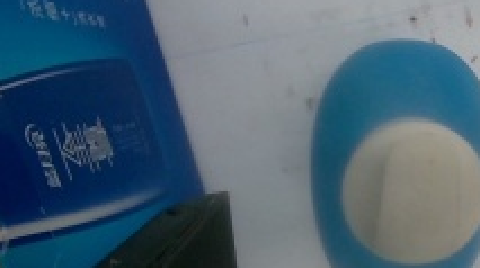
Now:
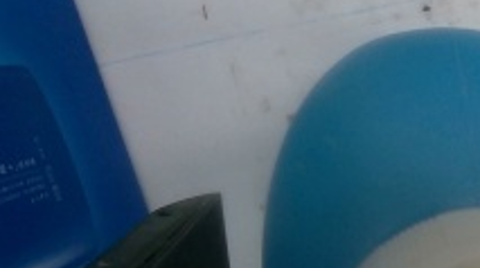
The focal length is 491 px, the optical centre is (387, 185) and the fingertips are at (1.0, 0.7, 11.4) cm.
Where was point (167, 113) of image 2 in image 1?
[216, 96]
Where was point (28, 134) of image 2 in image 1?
[129, 106]
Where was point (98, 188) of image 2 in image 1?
[168, 148]
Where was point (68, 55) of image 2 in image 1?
[147, 51]
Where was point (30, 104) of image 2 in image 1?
[130, 85]
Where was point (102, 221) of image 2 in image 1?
[170, 173]
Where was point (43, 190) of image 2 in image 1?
[139, 145]
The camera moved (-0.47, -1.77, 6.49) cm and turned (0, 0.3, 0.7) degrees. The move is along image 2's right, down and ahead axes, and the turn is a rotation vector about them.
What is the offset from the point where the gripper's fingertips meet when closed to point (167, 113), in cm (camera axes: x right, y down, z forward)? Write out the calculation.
Same point in image 1: (216, 96)
Lens distortion: small
With the camera's turn undone = (216, 96) rotated by (0, -0.3, -0.7) degrees = (212, 98)
Shift in x = 212 - 167 = 45 px
Pixels from centre = 212 - 387 = -175 px
Depth = (focal length * move right - pixels from centre * move ahead) / shift = (491 * (-0.47) - (-175) * 6.49) / 45 = (-230.77 - (-1135.75)) / 45 = 904.98 / 45 = 20.1 cm
Right of the camera = (x - centre x) * depth / focal length = (167 - 387) * 20.1 / 491 = -9.0 cm
Down from the camera = (y - centre y) * depth / focal length = (113 - 185) * 20.1 / 491 = -2.9 cm
From the fingertips = (right, down, depth) - fingertips = (-9.0, -2.9, 20.1) - (1.0, 0.7, 11.4) = (-10.0, -3.6, 8.7) cm
Between the fingers? no
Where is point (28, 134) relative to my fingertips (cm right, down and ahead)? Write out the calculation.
Same point in image 1: (129, 106)
Lens distortion: small
With the camera's turn undone = (129, 106) rotated by (0, -0.3, -0.7) degrees = (125, 109)
Shift in x = 125 - 28 = 97 px
Pixels from centre = 125 - 387 = -262 px
Depth = (focal length * move right - pixels from centre * move ahead) / shift = (491 * (-0.47) - (-262) * 6.49) / 97 = (-230.77 - (-1700.38)) / 97 = 1469.61 / 97 = 15.2 cm
Right of the camera: about -11.3 cm
Down from the camera: about -1.6 cm
From the fingertips = (right, down, depth) - fingertips = (-11.3, -1.6, 15.2) - (1.0, 0.7, 11.4) = (-12.3, -2.3, 3.8) cm
Between the fingers? no
